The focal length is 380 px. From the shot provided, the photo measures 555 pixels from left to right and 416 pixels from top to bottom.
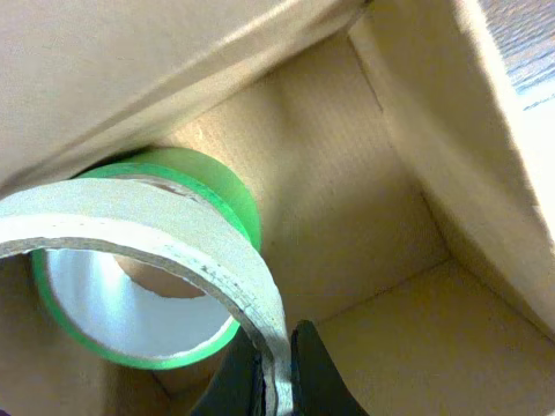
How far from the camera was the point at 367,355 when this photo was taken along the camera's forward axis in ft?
0.585

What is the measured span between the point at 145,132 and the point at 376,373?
0.141 meters

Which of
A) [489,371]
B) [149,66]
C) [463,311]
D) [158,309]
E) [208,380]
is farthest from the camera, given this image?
[208,380]

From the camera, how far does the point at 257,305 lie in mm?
75

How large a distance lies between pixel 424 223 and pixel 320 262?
0.193 feet

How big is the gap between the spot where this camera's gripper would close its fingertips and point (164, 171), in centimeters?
8.1

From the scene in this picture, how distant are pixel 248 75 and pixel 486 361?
0.148 meters

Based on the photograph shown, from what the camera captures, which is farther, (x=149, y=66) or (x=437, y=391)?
(x=437, y=391)

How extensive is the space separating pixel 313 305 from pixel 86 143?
5.82 inches

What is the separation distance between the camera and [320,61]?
17.6 cm

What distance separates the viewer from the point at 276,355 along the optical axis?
3.11 inches

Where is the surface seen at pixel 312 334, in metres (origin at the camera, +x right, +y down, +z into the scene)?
(0.008, 0.028, 0.083)

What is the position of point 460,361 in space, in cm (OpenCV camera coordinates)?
(7.5, 6.3, 15.2)

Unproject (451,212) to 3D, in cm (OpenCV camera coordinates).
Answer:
(7.8, 0.2, 16.6)

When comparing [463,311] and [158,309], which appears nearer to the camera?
[463,311]

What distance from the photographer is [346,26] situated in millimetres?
159

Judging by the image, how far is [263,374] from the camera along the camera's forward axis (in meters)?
0.082

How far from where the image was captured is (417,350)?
0.166 meters

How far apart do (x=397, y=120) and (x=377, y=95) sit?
16mm

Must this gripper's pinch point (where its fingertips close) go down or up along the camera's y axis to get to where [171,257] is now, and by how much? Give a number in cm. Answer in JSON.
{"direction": "up", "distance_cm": 2.5}

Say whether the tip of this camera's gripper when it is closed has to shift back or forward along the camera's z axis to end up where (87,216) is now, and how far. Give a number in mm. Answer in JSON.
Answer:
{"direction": "back", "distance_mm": 29}

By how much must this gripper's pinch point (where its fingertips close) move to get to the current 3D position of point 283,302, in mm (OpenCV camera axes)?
(3, 18, 114)

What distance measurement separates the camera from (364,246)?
20.0 centimetres

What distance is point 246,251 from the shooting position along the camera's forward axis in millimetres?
91

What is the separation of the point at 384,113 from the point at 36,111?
0.142m

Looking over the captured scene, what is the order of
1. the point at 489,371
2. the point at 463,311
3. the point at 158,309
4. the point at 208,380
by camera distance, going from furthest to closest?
the point at 208,380 > the point at 158,309 > the point at 463,311 > the point at 489,371
